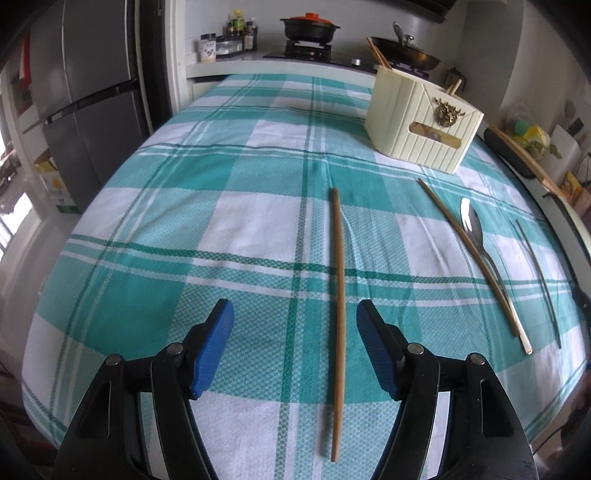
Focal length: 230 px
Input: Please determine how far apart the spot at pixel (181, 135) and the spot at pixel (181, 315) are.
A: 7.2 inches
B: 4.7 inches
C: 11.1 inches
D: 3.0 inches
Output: C: 11.1 inches
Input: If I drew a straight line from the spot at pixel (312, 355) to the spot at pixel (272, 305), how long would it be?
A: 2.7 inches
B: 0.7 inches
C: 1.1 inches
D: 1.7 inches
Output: D: 1.7 inches
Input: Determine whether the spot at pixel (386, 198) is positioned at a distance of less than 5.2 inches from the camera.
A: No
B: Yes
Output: A: No
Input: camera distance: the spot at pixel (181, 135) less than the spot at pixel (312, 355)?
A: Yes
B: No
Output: B: No
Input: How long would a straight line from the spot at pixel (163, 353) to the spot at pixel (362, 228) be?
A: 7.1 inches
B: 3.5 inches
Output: A: 7.1 inches
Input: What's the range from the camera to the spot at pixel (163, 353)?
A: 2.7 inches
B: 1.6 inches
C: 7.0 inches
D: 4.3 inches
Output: A: 2.7 inches
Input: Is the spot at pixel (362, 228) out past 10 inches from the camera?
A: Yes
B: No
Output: B: No
